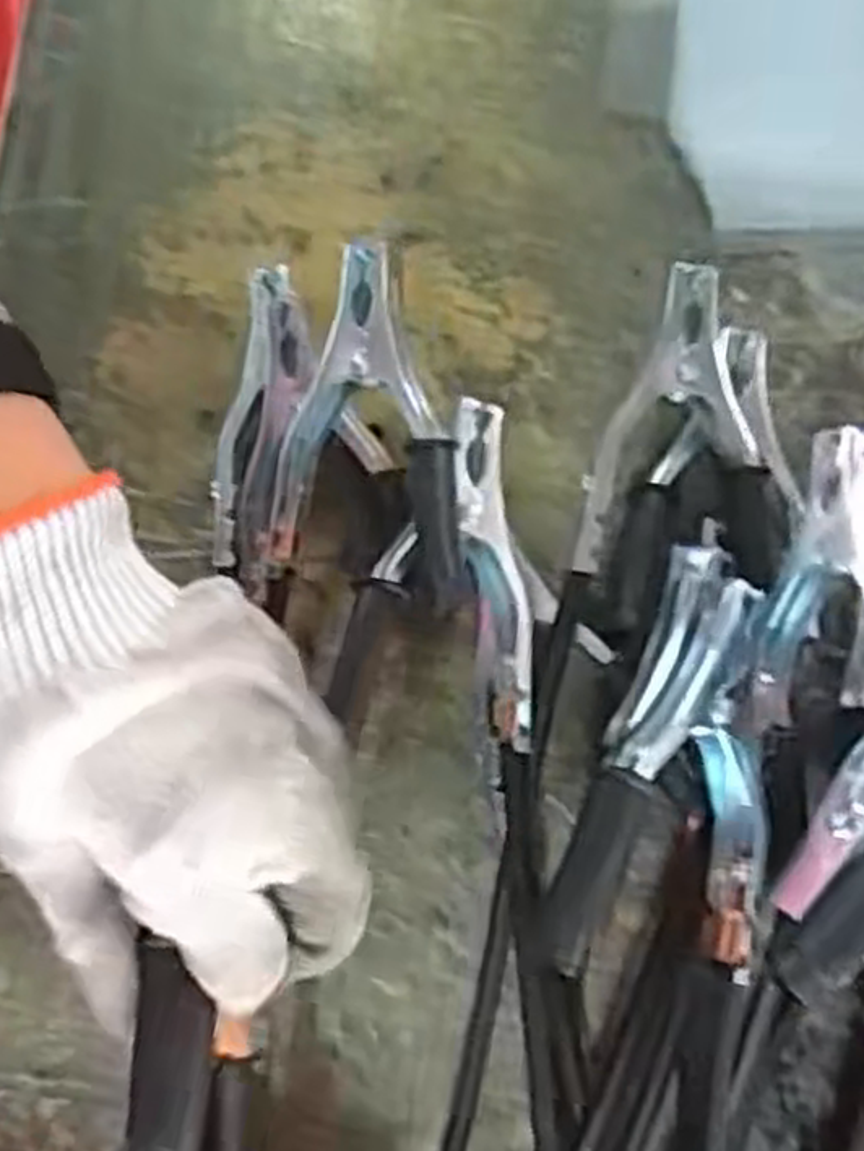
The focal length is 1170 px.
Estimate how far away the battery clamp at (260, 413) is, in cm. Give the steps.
Edges: (288, 271), (228, 577)
Real span ≈ 12.9 cm
Span in pixels = √((288 − 228)² + (577 − 271)²) = 312 px
Depth = focal length × real span / span in pixels = 1170 × 12.9 / 312 = 48.4 cm
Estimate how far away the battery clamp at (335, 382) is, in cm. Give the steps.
Edges: (344, 247), (290, 562)
Real span ≈ 12.1 cm
Span in pixels = √((344 − 290)² + (562 − 247)²) = 320 px
Depth = focal length × real span / span in pixels = 1170 × 12.1 / 320 = 44.2 cm
